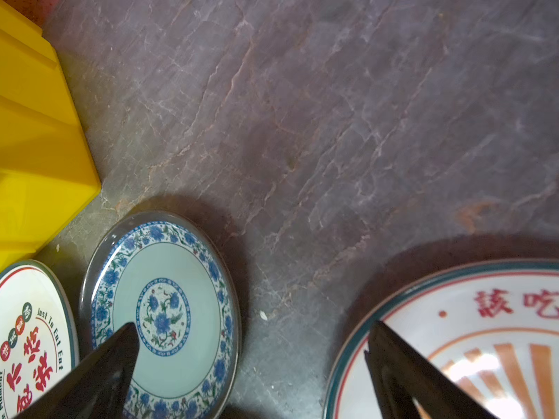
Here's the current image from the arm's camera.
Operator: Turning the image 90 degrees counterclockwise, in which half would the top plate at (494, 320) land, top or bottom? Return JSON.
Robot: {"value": "top"}
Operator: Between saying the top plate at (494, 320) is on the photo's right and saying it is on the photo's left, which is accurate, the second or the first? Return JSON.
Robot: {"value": "the first"}
